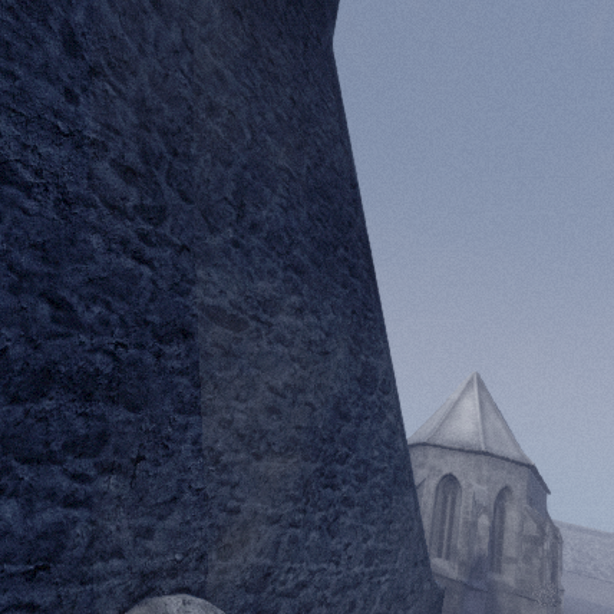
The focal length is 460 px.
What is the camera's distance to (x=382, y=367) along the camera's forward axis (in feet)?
18.1

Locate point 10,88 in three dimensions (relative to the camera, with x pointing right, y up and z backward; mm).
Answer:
(-1381, 1033, -2232)

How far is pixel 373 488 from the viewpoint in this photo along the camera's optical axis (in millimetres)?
5303

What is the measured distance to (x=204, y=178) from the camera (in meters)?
3.30

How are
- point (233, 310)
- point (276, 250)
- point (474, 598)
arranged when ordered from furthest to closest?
point (474, 598) > point (276, 250) > point (233, 310)

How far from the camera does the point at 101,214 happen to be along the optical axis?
2.68 m

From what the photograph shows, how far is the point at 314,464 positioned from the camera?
438 centimetres

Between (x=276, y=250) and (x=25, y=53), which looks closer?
(x=25, y=53)

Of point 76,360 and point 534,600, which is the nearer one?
point 76,360

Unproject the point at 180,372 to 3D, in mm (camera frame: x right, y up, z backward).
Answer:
(-826, -424, -3153)

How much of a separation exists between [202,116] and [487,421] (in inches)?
910

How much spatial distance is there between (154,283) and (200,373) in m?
0.72

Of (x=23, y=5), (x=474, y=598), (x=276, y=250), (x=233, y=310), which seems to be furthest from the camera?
(x=474, y=598)

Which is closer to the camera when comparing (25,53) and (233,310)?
(25,53)

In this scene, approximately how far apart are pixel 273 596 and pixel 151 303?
2.66 m

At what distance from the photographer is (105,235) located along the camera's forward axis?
2.70m

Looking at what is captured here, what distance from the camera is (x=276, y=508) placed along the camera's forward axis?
12.9 ft

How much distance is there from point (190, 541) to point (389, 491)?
10.0 feet

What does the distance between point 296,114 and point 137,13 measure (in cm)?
166

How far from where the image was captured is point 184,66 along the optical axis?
10.2ft

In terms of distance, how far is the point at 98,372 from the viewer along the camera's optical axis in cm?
271

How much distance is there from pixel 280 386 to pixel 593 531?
82781 millimetres

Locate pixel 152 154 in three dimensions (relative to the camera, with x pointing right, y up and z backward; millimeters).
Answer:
(-959, 968, -2937)
